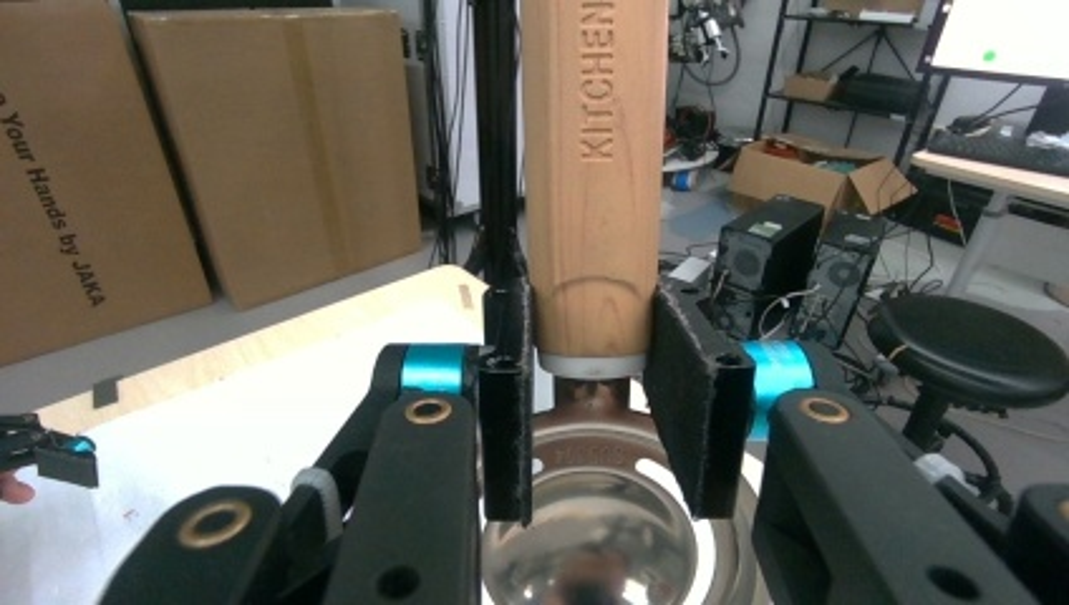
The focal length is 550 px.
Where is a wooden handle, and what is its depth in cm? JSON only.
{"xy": [596, 41], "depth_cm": 8.7}
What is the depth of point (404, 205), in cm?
220.1
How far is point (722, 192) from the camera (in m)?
2.971
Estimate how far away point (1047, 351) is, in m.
0.958
